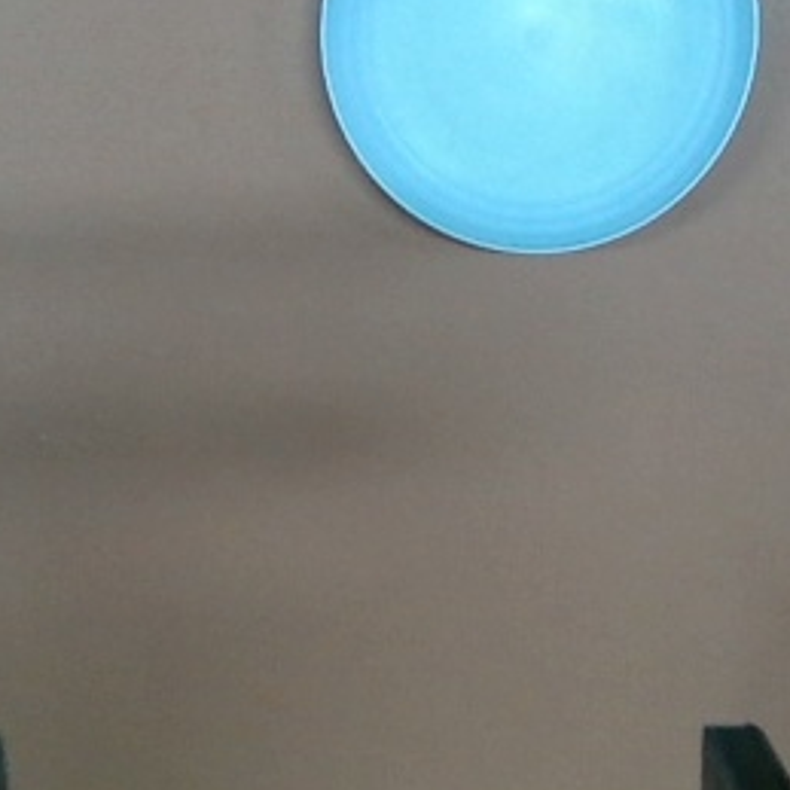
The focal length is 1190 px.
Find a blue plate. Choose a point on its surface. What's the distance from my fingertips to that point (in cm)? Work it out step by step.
Where the fingertips would meet: at (360, 745), depth ~ 16.4 cm
Blue plate: at (541, 19), depth ~ 55.2 cm
Forward = object depth - fingertip depth = 55.2 - 16.4 = 38.8 cm
Right of the fingertips ~ 5.9 cm
Down from the fingertips ~ -19.8 cm
Total distance = sqrt(forward**2 + right**2 + down**2) = sqrt(38.8**2 + 5.9**2 + (-19.8)**2) = 44.0 cm
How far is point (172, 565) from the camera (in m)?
0.625
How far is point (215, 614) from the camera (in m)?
0.629
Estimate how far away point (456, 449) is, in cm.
60.2
